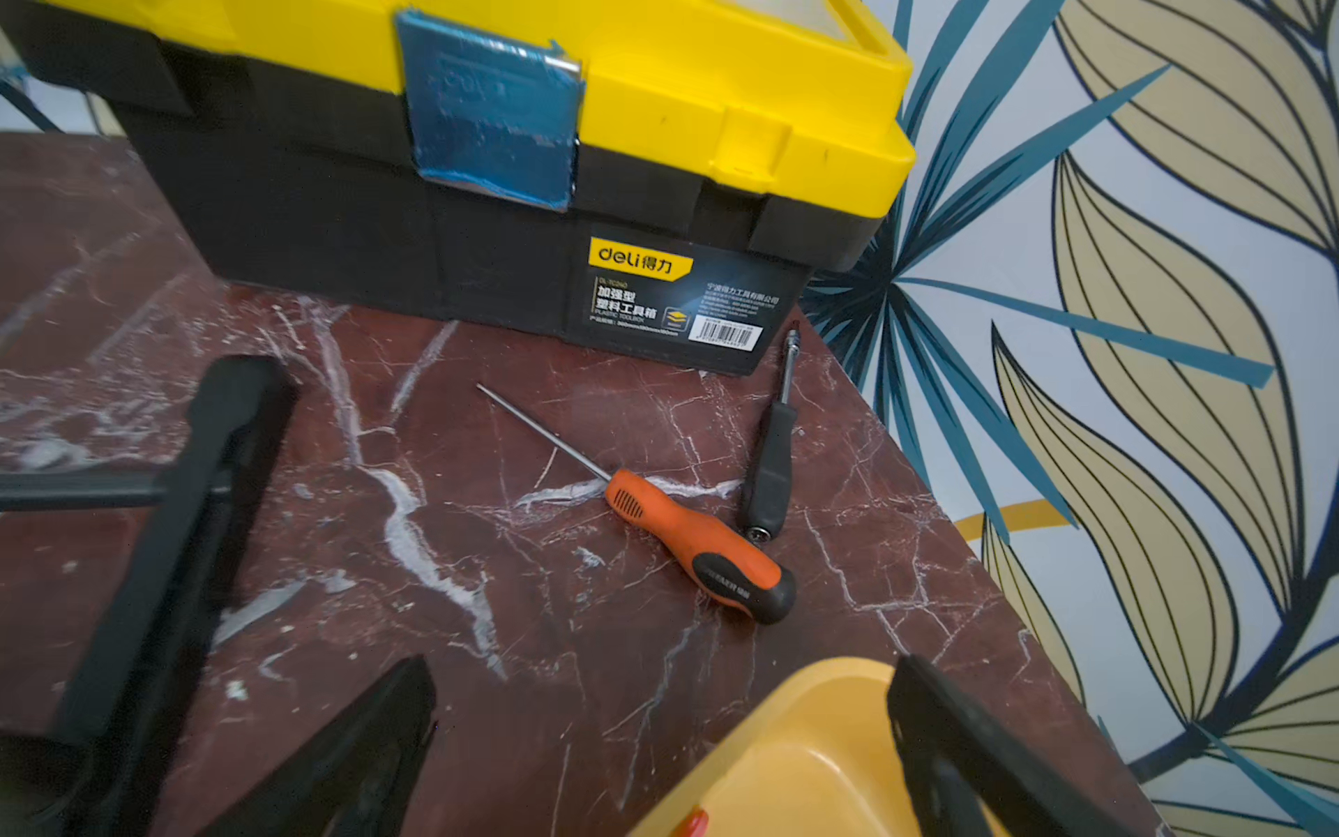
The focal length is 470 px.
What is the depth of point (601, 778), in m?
0.182
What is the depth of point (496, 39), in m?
0.169
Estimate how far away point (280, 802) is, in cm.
6.1
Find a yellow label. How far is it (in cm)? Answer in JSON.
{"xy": [621, 257], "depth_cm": 24.7}
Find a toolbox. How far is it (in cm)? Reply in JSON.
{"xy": [597, 172], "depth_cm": 20.3}
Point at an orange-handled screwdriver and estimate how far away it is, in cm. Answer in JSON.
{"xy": [722, 562], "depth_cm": 21.5}
